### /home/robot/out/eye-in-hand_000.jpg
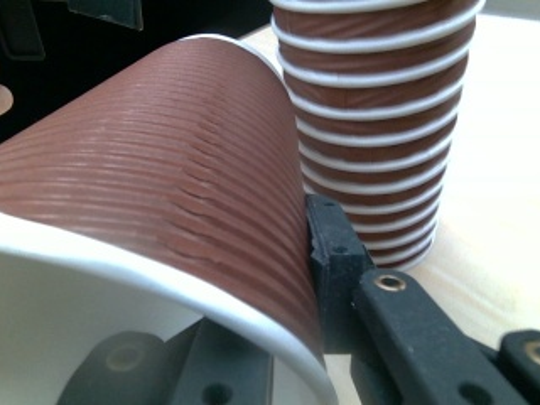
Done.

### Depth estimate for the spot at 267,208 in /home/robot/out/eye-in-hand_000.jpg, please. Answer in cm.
7.7 centimetres

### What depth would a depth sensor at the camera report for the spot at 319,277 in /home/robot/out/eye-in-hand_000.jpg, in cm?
7.9 centimetres

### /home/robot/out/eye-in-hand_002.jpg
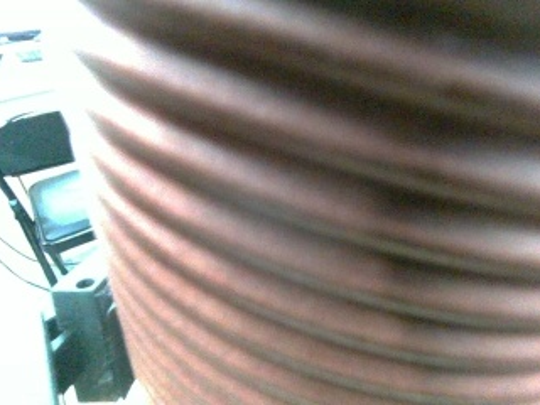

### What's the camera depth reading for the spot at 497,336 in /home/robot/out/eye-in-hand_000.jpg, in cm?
19.3 centimetres

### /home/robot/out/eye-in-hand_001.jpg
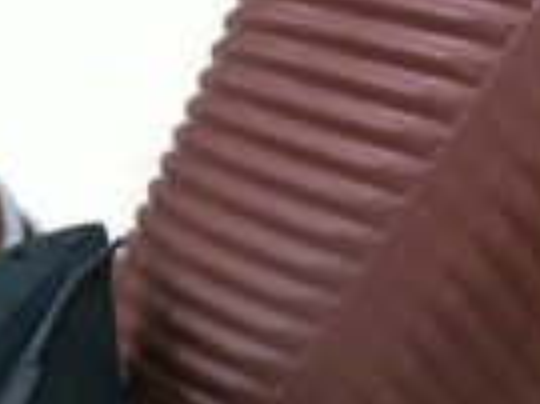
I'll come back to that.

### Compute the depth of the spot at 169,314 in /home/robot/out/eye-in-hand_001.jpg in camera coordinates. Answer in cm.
9.6 centimetres

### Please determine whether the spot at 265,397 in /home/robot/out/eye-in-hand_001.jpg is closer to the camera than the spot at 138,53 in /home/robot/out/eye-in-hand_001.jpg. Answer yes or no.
yes

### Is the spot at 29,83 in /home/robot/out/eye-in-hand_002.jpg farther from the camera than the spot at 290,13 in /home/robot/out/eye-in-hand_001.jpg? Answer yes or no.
yes

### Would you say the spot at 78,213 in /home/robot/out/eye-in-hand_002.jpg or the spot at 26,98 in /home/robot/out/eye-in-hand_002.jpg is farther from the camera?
the spot at 26,98 in /home/robot/out/eye-in-hand_002.jpg

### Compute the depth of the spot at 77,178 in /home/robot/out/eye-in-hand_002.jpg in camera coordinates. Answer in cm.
129.6 centimetres

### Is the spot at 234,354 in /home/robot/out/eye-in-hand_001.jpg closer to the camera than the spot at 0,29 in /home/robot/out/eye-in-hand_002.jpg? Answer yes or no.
yes

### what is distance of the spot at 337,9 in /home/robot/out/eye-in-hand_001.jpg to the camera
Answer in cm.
8.3 centimetres

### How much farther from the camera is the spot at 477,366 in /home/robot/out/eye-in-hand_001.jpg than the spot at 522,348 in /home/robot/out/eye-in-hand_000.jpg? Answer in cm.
4.2 centimetres

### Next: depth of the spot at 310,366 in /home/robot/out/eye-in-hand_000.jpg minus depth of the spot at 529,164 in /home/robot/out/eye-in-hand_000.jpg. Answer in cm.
-21.3 centimetres

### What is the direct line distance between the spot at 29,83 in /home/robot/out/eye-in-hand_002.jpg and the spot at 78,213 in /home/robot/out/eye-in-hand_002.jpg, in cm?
53.2 centimetres

